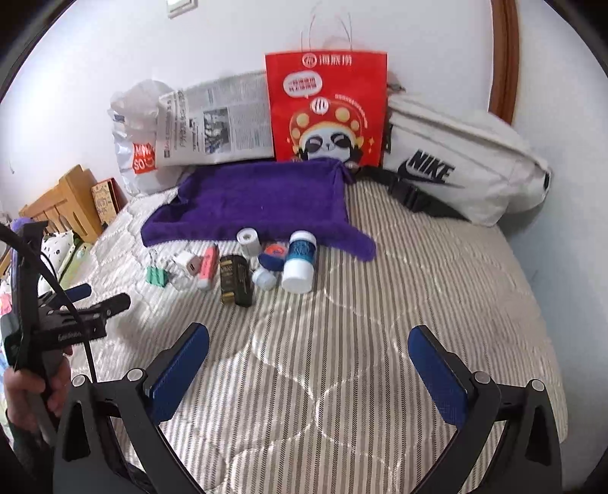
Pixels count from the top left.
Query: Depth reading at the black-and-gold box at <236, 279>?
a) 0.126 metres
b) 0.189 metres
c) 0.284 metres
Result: c) 0.284 metres
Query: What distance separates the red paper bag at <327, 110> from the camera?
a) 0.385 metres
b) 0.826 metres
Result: a) 0.385 metres
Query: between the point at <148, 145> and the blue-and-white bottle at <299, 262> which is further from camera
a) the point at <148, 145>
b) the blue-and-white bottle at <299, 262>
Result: a) the point at <148, 145>
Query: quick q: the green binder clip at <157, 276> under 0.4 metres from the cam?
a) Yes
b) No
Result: a) Yes
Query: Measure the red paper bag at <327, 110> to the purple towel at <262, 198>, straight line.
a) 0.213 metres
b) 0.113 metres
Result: a) 0.213 metres
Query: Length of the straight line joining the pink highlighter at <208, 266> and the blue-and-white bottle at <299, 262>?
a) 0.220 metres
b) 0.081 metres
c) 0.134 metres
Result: c) 0.134 metres
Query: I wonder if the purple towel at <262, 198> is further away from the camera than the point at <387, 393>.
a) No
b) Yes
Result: b) Yes
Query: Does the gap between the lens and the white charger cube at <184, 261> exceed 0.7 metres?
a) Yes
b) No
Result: b) No
